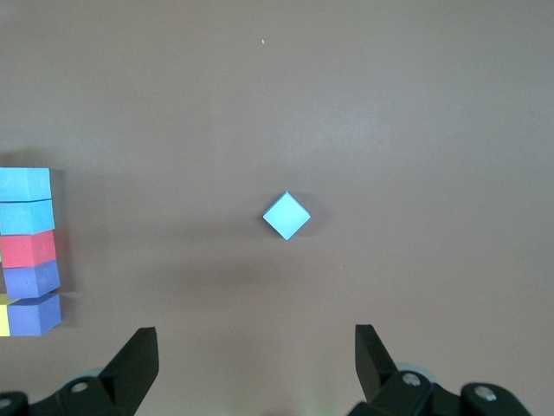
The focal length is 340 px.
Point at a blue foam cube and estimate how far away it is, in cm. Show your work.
Pixel: (31, 316)
Edge pixels: (32, 299), (37, 336)
Span in the image = √((37 - 32)² + (336 - 299)²) = 37 px
Real span ≈ 7.0 cm
Distance from the camera = focal length · real span / span in the image = 340 · 7.0 / 37 = 64.3 cm
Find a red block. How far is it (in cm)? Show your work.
Pixel: (33, 250)
Edge pixels: (26, 235), (29, 266)
Span in the image = √((29 - 26)² + (266 - 235)²) = 31 px
Real span ≈ 5.8 cm
Distance from the camera = focal length · real span / span in the image = 340 · 5.8 / 31 = 63.6 cm
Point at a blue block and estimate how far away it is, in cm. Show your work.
Pixel: (286, 216)
Edge pixels: (274, 203), (299, 228)
Span in the image = √((299 - 274)² + (228 - 203)²) = 35 px
Real span ≈ 6.3 cm
Distance from the camera = focal length · real span / span in the image = 340 · 6.3 / 35 = 61.2 cm
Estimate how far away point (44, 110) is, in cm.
64.0
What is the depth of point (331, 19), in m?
0.599
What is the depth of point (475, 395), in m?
0.095
